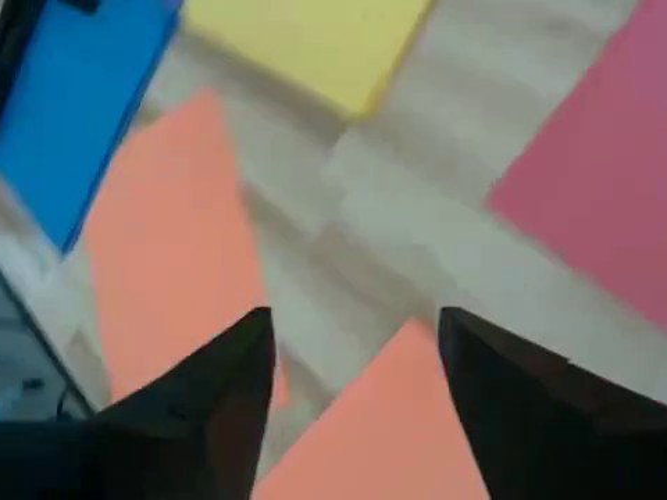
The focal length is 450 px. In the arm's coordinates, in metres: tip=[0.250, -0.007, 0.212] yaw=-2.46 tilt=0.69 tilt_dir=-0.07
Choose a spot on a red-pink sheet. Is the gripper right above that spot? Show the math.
Red-pink sheet: at (634, 188)
Going straight down, the gripper lands at: (509, 307)
Error right in the image ≈ 0.071 m
Error up in the image ≈ 0.070 m
Image right, in the arm's axes = (cos(yaw), sin(yaw)) = (cos(-2.46), sin(-2.46)) = (-0.777, -0.630)
Image up, in the arm's axes = (-sin(yaw), cos(yaw)) = (0.630, -0.777)
Move = error right * image right + error up * image up = 0.071 * (-0.777, -0.630) + 0.070 * (0.630, -0.777) = (-0.011, -0.099) m
Target = tip + move = (0.250, -0.007) + (-0.011, -0.099) = (0.239, -0.106) m
Length of the move = sqrt((-0.011)^2 + (-0.099)^2) = 0.100 m
Lined up (within 0.02 m)? 0.100 >= 0.02, so no
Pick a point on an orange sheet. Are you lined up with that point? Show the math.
Orange sheet: at (177, 278)
Going straight down, the gripper lands at: (509, 307)
Error right in the image ≈ -0.303 m
Error up in the image ≈ 0.025 m
Image right, in the arm's axes = (cos(yaw), sin(yaw)) = (cos(-2.46), sin(-2.46)) = (-0.777, -0.630)
Image up, in the arm's axes = (-sin(yaw), cos(yaw)) = (0.630, -0.777)
Move = error right * image right + error up * image up = -0.303 * (-0.777, -0.630) + 0.025 * (0.630, -0.777) = (0.251, 0.171) m
Target = tip + move = (0.250, -0.007) + (0.251, 0.171) = (0.501, 0.164) m
Length of the move = sqrt(0.251^2 + 0.171^2) = 0.304 m
Lined up (within 0.02 m)? 0.304 >= 0.02, so no
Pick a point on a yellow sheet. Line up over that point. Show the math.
Yellow sheet: at (328, 43)
Going straight down, the gripper lands at: (509, 307)
Error right in the image ≈ -0.127 m
Error up in the image ≈ 0.211 m
Image right, in the arm's axes = (cos(yaw), sin(yaw)) = (cos(-2.46), sin(-2.46)) = (-0.777, -0.630)
Image up, in the arm's axes = (-sin(yaw), cos(yaw)) = (0.630, -0.777)
Move = error right * image right + error up * image up = -0.127 * (-0.777, -0.630) + 0.211 * (0.630, -0.777) = (0.232, -0.084) m
Target = tip + move = (0.250, -0.007) + (0.232, -0.084) = (0.482, -0.091) m
Length of the move = sqrt(0.232^2 + (-0.084)^2) = 0.247 m
Lined up already (within 0.02 m)? 0.247 >= 0.02, so no
